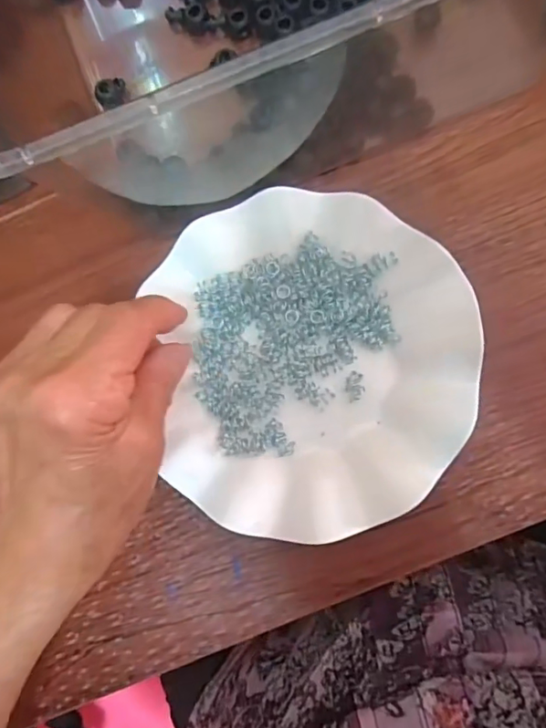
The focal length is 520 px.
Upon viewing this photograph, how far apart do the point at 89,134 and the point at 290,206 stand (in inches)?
5.44

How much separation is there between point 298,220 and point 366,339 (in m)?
0.077

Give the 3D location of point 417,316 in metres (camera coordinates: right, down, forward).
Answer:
(0.079, -0.026, 0.285)

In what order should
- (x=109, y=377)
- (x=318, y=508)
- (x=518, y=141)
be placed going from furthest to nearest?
(x=518, y=141)
(x=318, y=508)
(x=109, y=377)

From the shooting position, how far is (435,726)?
0.217m

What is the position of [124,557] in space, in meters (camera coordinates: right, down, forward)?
(-0.085, 0.111, 0.299)

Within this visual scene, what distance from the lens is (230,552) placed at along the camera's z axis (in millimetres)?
294

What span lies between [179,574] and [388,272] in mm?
205

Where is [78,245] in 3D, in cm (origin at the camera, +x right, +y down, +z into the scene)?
(-12.1, -7.4, 32.8)

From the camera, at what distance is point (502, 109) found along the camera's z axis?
31.0 cm

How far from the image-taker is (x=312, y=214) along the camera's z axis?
29.0 centimetres

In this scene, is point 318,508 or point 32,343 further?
point 318,508

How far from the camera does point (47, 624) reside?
193 mm

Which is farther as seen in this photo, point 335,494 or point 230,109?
point 230,109

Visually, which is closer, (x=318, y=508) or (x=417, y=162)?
(x=318, y=508)

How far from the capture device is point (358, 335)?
29.2 cm

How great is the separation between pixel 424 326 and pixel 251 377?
0.324 feet

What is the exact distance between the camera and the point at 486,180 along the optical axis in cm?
30.3

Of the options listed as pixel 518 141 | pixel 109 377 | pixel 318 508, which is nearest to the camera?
pixel 109 377

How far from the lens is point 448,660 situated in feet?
0.809

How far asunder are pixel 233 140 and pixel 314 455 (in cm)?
19.1

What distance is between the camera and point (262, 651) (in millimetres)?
330

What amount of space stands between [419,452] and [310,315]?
9.5 cm
